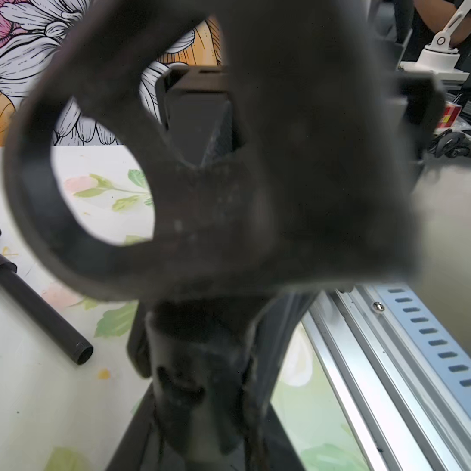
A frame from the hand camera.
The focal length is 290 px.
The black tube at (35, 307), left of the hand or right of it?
Left for the black tube at (35, 307).

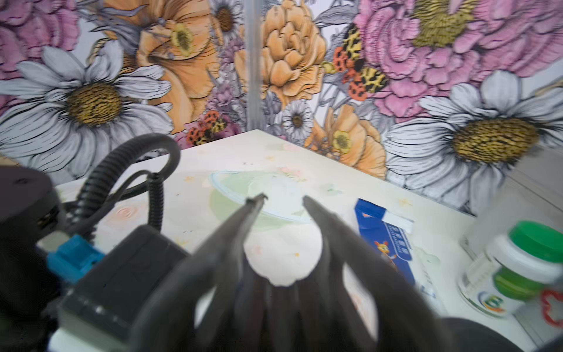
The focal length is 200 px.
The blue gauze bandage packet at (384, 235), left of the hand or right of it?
Right for the blue gauze bandage packet at (384, 235).

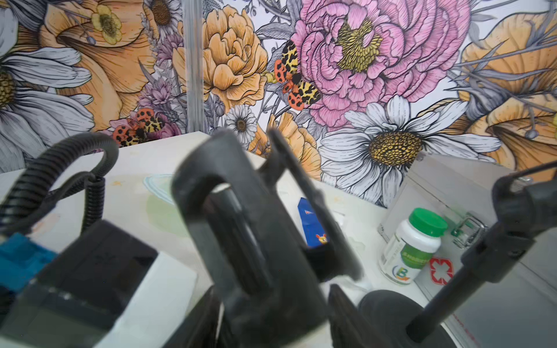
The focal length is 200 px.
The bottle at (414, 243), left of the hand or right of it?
Right for the bottle at (414, 243).

